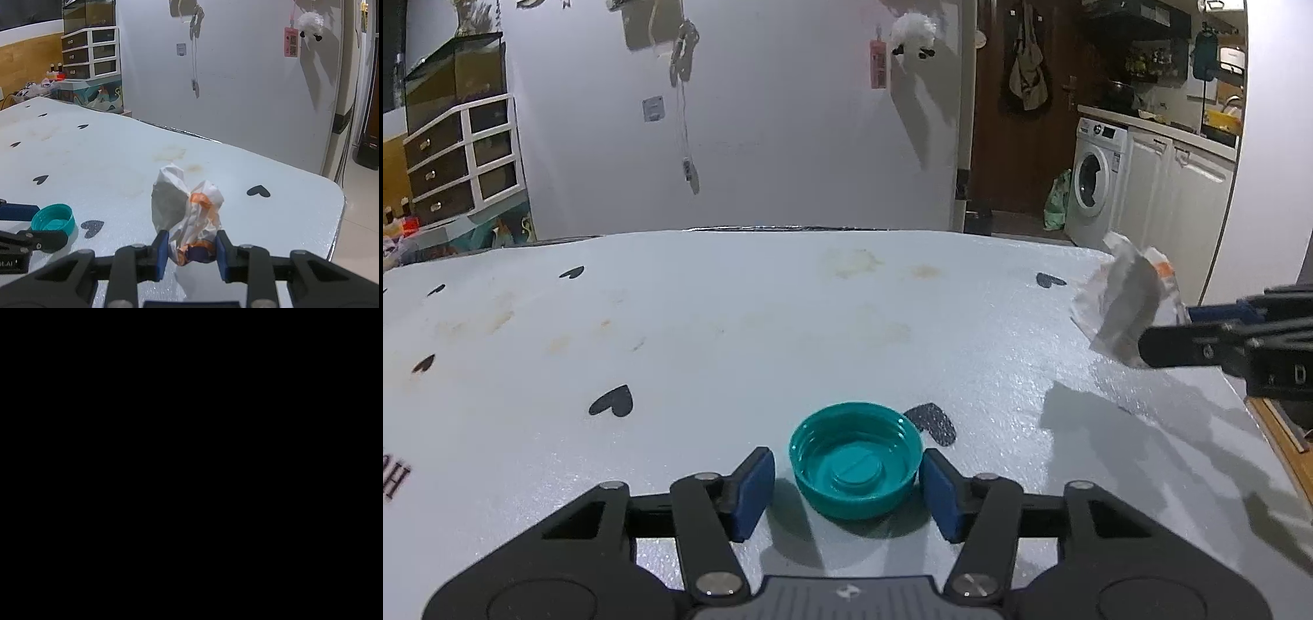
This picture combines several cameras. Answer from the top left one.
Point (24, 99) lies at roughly 1.11 m from the camera.
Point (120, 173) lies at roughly 0.33 m from the camera.
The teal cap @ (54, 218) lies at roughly 0.23 m from the camera.
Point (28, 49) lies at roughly 1.28 m from the camera.
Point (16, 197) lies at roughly 0.28 m from the camera.
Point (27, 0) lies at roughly 1.18 m from the camera.
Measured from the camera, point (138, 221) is 0.24 m away.
